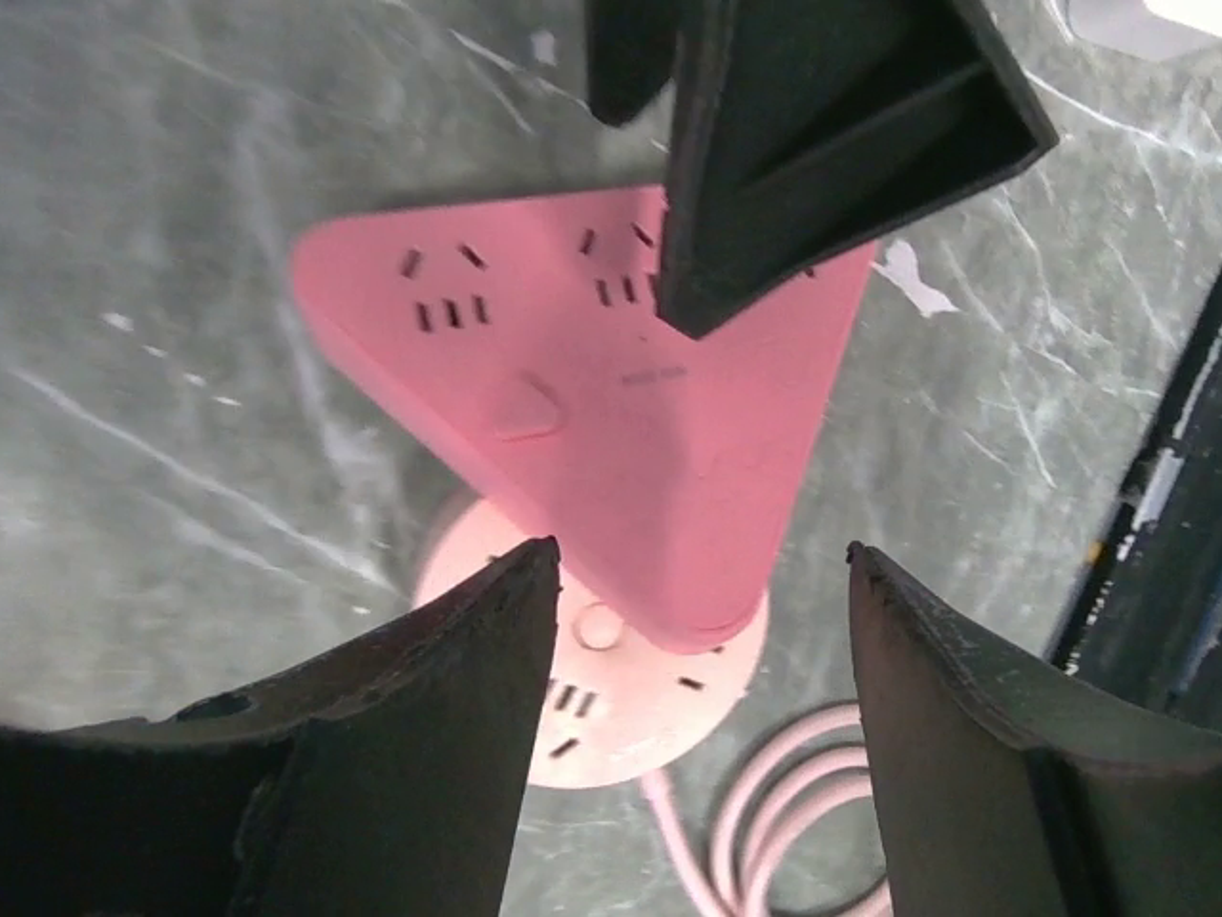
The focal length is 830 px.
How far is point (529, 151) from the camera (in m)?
0.225
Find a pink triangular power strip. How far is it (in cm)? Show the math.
Pixel: (627, 430)
Edge pixels: (296, 294), (806, 460)
Size in the image = √((806 - 296)² + (460 - 294)²) = 536 px
Real size ≈ 12.3 cm
Depth = focal length · real size / size in the image = 830 · 12.3 / 536 = 19.0 cm
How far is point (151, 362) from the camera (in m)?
0.206
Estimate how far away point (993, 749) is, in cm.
6.7
